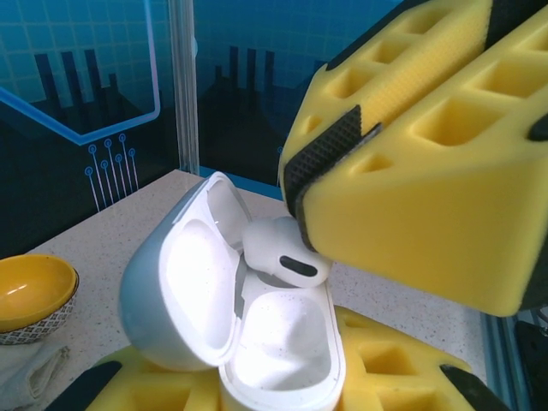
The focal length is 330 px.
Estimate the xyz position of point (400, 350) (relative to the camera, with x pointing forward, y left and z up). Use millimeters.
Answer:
(65, -25, -29)

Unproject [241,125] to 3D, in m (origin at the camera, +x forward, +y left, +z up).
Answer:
(0.794, 0.078, 0.189)

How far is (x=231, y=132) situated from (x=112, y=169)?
0.28 metres

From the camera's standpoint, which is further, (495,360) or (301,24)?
(301,24)

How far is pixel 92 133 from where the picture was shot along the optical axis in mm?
619

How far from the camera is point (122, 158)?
0.70m

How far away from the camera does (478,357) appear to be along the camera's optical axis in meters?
0.44

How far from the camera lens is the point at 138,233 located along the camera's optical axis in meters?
0.62

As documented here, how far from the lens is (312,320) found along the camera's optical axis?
2.57 inches

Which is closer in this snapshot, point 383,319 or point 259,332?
point 259,332

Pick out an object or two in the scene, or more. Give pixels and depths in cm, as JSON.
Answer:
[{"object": "white charging case", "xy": [274, 342], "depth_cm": 6.2}, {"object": "blue backdrop", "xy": [86, 86], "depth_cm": 58.2}]

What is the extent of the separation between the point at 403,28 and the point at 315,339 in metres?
0.07

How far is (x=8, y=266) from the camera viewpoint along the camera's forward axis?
16.52 inches

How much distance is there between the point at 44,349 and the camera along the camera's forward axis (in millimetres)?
376

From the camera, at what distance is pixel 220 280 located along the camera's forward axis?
0.07 meters

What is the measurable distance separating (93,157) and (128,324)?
677mm

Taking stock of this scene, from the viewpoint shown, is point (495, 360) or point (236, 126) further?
point (236, 126)

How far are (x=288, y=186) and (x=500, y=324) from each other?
0.57 m
